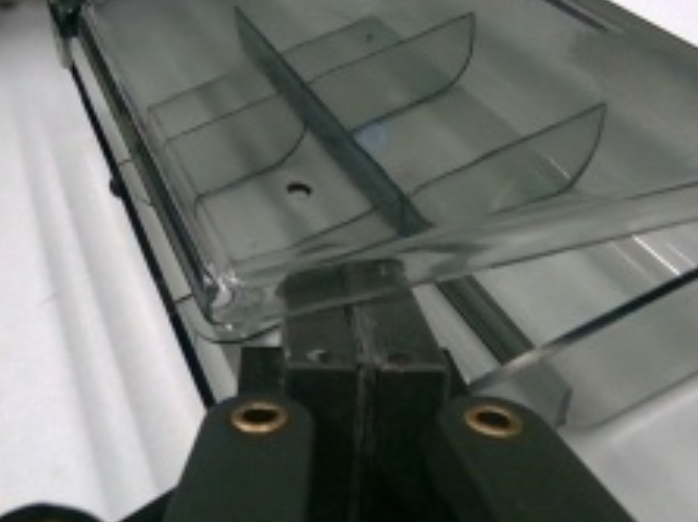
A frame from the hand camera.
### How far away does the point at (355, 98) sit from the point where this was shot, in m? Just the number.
0.230

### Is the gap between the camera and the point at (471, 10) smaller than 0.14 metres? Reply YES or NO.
NO

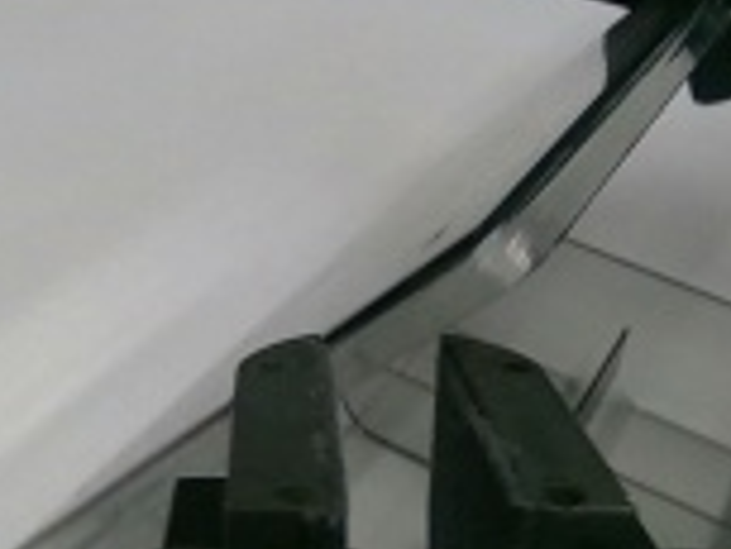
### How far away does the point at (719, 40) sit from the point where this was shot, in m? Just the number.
0.244

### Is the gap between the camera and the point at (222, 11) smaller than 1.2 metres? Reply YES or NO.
YES

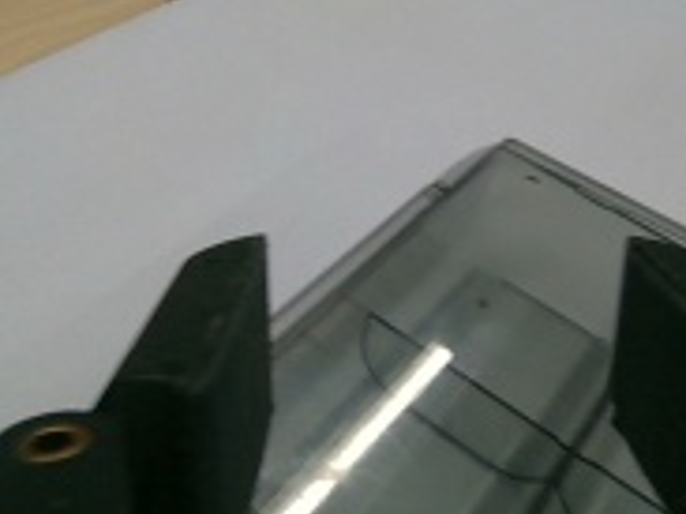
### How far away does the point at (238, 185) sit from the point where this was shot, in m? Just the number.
0.274

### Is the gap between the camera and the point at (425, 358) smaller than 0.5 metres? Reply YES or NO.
YES

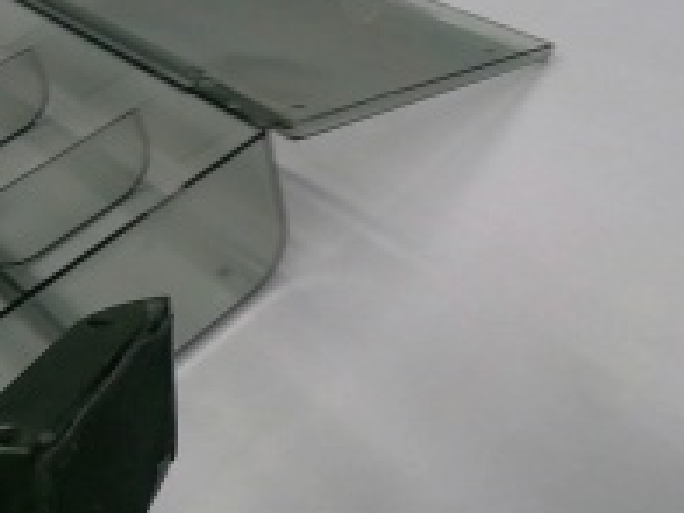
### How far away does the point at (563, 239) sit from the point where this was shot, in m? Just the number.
0.205

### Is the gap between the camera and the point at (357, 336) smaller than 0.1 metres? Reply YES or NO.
NO

